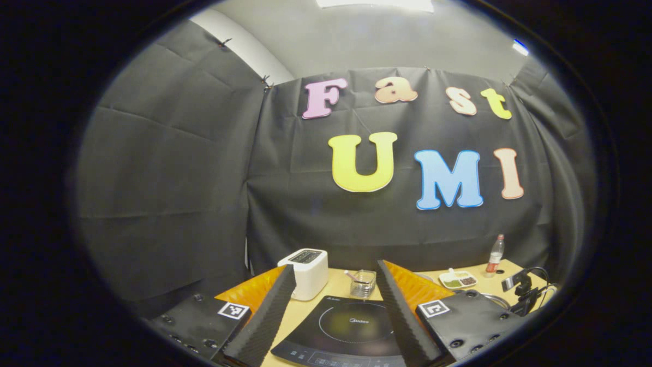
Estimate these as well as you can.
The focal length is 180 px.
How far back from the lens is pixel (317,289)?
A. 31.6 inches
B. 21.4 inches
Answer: B
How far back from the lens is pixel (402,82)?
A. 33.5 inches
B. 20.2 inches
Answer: A
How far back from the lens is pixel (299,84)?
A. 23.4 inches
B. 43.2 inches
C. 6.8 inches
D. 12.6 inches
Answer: B
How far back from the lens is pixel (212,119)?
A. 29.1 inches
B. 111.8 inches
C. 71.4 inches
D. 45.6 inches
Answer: A
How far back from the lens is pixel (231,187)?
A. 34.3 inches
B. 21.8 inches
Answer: A
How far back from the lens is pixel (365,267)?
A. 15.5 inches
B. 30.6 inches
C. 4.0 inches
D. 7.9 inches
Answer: B
